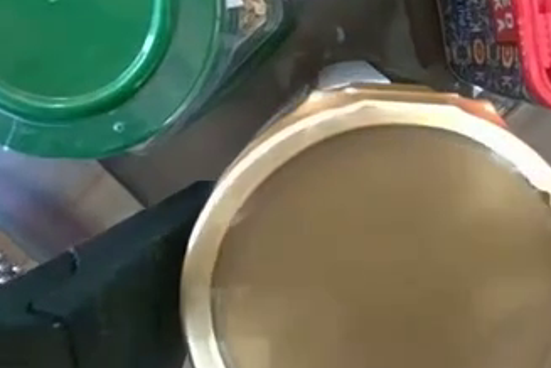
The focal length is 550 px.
Question: To guard the green-capped jar at (85, 12) against a sideways collision with the gold-lidded jar at (391, 265), on which side of the green-capped jar at (85, 12) should a bumper go, left or right?
a) left b) right
Answer: b) right

Question: A person stands opposite the camera, facing it. Is 'reach right from the gold-lidded jar at (391, 265)' the right advice for getting the green-capped jar at (85, 12)?
a) no b) yes
Answer: b) yes

